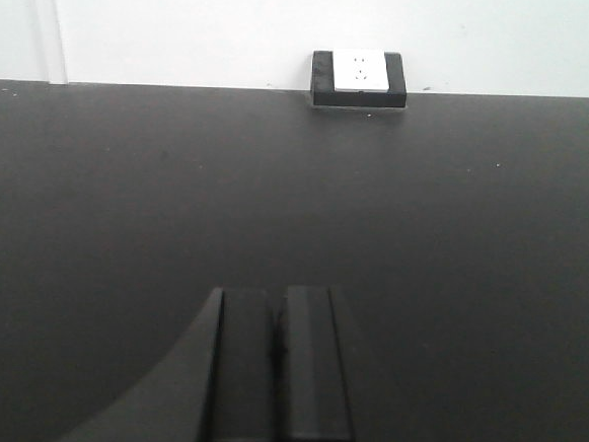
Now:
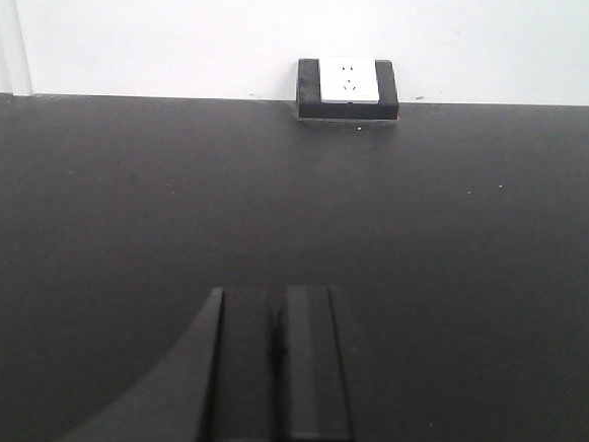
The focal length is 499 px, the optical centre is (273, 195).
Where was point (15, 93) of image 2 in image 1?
[51, 82]
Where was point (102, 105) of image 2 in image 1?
[131, 93]
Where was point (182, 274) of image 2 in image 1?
[214, 234]
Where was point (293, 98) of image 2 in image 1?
[307, 88]
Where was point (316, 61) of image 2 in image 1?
[330, 53]
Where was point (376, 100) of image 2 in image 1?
[385, 90]
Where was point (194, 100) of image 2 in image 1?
[215, 89]
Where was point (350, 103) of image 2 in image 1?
[361, 92]
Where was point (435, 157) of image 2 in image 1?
[439, 141]
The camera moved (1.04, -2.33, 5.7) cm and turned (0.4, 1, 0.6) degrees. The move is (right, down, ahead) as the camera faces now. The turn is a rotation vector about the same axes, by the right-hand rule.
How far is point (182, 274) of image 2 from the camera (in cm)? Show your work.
Match in image 1: (214, 234)
Lens distortion: small
With the camera's turn undone = (214, 234) rotated by (-0.4, -1, -0.6) degrees = (206, 238)
Shift in y = 238 − 274 = -36 px
Pixels from centre = 238 − 195 = 43 px
Depth = (focal length × move down − pixels from centre × move ahead) / shift = (499 × (-2.33) − 43 × 5.7) / (-36) = (-1162.67 − 245.1) / (-36) = -1407.77 / (-36) = 39.1 cm
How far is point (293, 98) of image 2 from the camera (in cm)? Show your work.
Match in image 1: (307, 88)
Lens distortion: small
With the camera's turn undone = (307, 88) rotated by (-0.4, -1, -0.6) degrees = (297, 91)
Shift in y = 91 − 98 = -7 px, too small to triangulate
Depth by eye ≈ 81.4 cm
